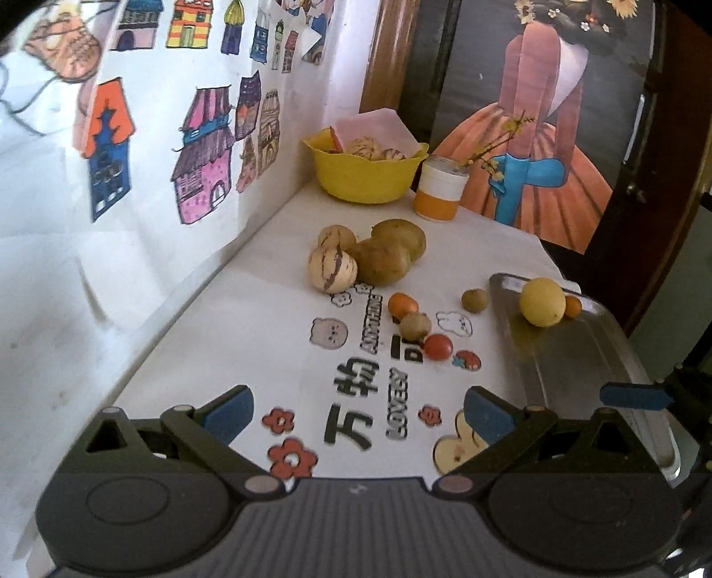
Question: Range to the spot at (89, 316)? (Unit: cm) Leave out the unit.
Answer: 15.1

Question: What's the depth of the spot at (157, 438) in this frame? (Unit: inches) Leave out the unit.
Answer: 3.2

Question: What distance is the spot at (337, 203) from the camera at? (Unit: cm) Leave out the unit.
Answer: 53.2

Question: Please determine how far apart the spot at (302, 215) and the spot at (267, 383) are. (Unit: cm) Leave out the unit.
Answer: 30.8

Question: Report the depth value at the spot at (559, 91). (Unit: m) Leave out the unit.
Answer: 0.614

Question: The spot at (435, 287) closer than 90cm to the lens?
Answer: yes

